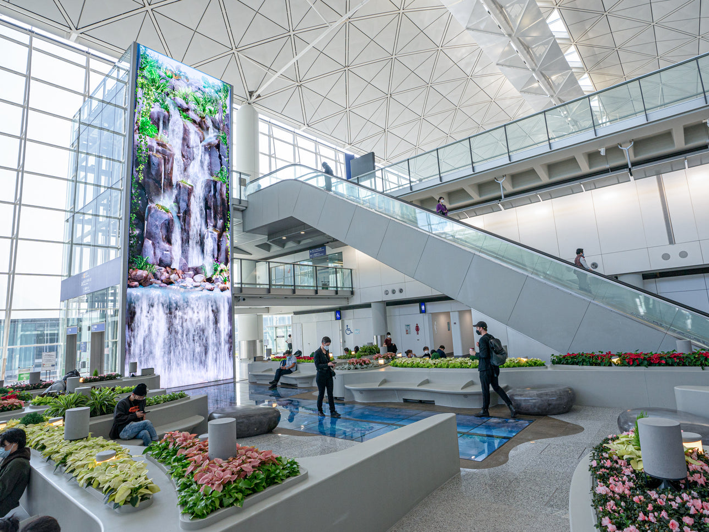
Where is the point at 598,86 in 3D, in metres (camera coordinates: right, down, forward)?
(16.24, -12.00, 27.03)

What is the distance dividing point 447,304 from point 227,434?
19544 mm

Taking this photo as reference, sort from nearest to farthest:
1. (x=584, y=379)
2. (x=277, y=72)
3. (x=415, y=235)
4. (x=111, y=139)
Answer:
(x=584, y=379) < (x=415, y=235) < (x=111, y=139) < (x=277, y=72)

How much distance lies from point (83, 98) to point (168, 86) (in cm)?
825

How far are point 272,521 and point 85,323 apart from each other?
17.2m

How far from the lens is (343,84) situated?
26736mm

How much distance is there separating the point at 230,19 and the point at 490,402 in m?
21.7

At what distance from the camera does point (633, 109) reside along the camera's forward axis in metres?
12.5

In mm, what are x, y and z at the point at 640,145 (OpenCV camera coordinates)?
(9743, -4123, 13887)

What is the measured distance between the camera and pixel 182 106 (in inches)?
685

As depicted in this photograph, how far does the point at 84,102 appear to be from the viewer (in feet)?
62.7

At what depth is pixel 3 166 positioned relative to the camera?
59.6 feet

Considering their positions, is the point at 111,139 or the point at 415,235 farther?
the point at 111,139

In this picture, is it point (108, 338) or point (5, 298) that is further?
point (5, 298)

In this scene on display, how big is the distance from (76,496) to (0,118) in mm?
22767

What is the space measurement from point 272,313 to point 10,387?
18085mm

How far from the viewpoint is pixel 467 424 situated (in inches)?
306

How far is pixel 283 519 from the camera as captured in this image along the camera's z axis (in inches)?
111

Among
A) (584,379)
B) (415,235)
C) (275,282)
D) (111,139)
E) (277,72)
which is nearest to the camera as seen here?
(584,379)

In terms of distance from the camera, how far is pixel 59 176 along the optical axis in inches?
788

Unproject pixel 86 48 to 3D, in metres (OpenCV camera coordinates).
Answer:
(-14.96, -12.14, 21.50)

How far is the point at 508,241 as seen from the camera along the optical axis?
431 inches
